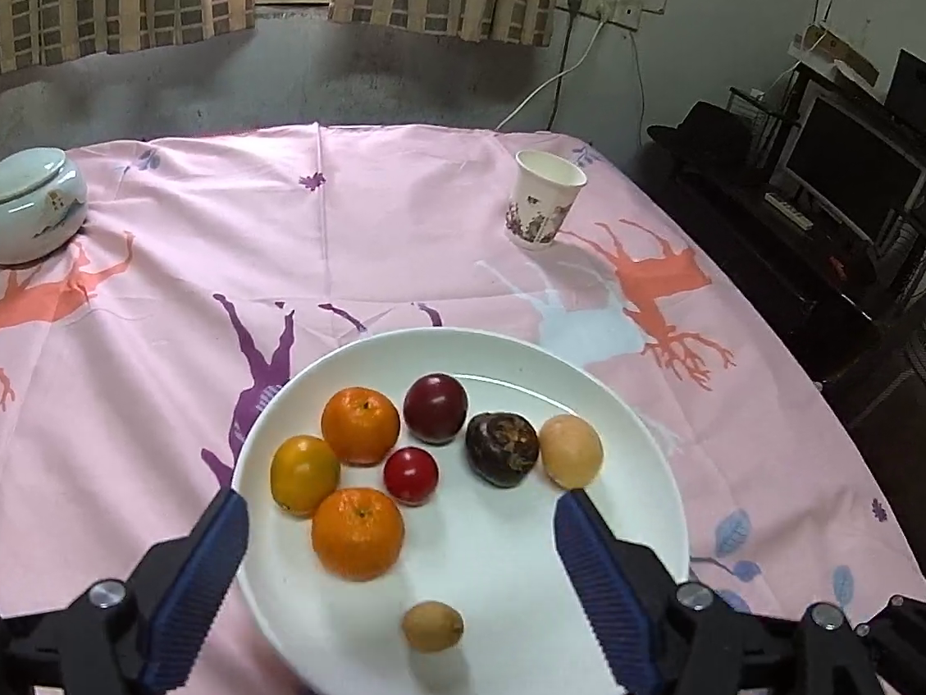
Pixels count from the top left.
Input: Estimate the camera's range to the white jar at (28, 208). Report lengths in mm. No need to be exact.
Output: About 364 millimetres.
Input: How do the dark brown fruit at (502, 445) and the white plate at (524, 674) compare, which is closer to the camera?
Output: The white plate.
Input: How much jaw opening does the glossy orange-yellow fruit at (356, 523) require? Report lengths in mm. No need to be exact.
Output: About 43 millimetres.
